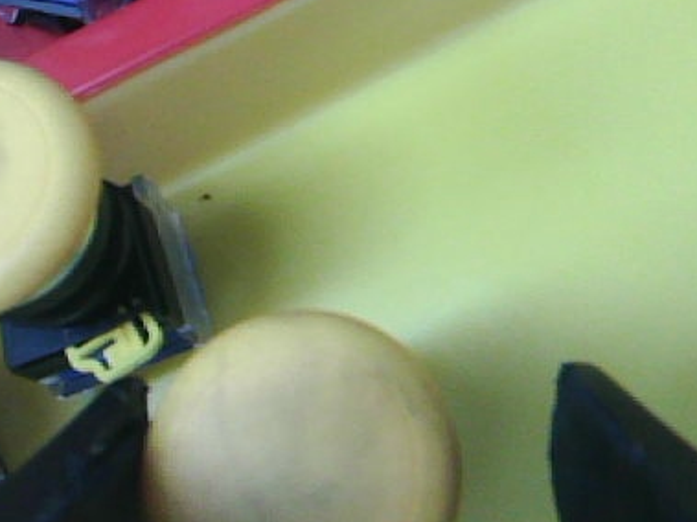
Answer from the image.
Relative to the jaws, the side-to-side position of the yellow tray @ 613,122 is 5.5 cm to the right.
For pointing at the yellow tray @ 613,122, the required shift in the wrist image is up.
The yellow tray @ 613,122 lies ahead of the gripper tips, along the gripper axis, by 9.5 cm.
